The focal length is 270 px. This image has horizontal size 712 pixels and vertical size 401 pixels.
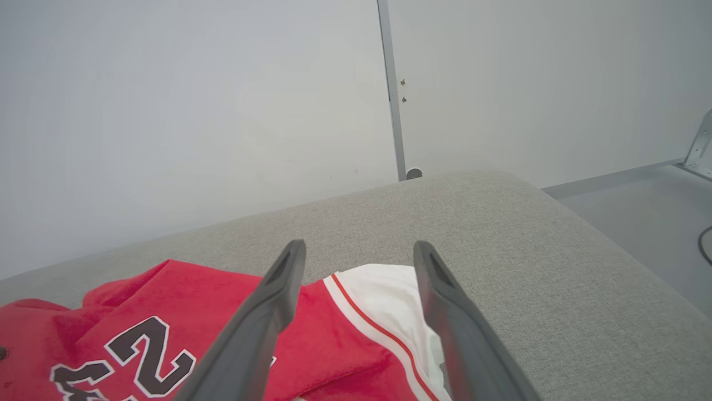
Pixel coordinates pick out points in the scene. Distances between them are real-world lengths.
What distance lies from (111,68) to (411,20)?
0.585 metres

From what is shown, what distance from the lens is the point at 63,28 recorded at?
44.2 centimetres

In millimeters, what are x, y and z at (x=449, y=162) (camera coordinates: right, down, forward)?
(250, -158, 736)

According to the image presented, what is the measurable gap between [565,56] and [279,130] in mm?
680

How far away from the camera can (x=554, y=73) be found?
2.089ft

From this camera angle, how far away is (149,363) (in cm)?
22.2

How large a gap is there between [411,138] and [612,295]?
0.539m

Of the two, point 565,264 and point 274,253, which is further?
point 274,253

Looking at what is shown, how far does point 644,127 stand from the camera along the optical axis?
0.737 m

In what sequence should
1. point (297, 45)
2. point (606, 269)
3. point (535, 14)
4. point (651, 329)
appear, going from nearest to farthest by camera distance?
point (651, 329) < point (606, 269) < point (297, 45) < point (535, 14)

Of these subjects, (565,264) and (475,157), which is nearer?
(565,264)

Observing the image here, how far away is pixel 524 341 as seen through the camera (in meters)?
0.213

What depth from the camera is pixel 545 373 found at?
0.192 meters

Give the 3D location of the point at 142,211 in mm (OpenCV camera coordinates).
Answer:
(-508, -24, 639)

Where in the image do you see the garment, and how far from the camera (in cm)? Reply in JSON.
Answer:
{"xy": [356, 334], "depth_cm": 21.0}

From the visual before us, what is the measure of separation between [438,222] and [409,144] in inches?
15.70

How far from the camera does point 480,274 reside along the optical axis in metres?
0.272

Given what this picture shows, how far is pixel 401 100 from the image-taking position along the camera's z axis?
0.637m
